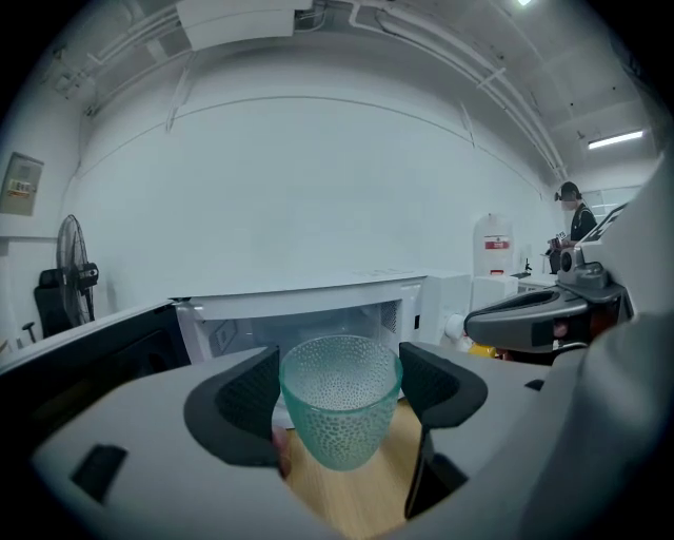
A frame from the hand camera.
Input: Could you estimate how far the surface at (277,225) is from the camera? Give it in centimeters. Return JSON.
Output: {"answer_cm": 76.7}
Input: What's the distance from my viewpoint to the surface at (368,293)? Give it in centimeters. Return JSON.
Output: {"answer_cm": 19.9}
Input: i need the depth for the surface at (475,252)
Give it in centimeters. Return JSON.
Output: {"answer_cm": 105.4}
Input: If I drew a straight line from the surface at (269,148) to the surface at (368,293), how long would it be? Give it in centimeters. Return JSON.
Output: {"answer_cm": 97.5}
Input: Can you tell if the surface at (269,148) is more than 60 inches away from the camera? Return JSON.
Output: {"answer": false}
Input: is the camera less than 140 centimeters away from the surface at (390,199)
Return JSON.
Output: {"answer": true}
